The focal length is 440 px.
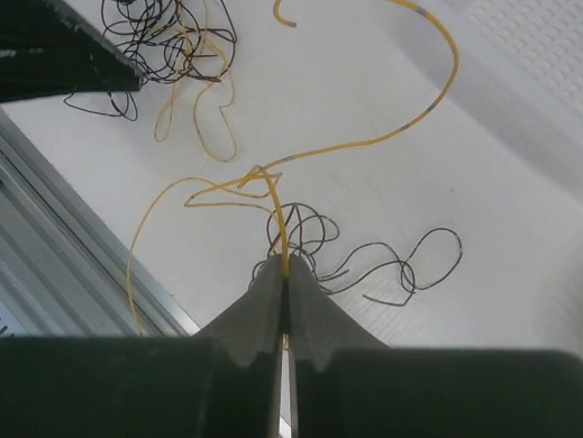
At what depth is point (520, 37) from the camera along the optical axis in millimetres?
407

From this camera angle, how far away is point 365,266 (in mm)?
406

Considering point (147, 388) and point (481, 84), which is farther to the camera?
point (481, 84)

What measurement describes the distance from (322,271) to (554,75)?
0.916ft

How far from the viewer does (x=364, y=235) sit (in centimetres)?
40.8

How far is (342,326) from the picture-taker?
0.086m

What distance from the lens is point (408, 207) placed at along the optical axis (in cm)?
40.7

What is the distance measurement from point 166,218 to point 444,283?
268mm

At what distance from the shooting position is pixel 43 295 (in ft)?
1.403

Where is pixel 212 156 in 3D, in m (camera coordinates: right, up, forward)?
(-0.077, 0.061, 0.426)

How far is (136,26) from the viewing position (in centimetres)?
44.4

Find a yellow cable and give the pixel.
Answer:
(377,139)

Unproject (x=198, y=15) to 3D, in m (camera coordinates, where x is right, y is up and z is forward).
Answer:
(-0.094, 0.206, 0.440)

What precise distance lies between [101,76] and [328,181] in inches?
9.49

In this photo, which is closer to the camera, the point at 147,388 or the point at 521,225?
the point at 147,388

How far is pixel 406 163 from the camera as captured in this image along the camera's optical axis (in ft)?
1.347

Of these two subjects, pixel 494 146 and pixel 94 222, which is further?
pixel 94 222

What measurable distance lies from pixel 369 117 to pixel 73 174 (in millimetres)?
299
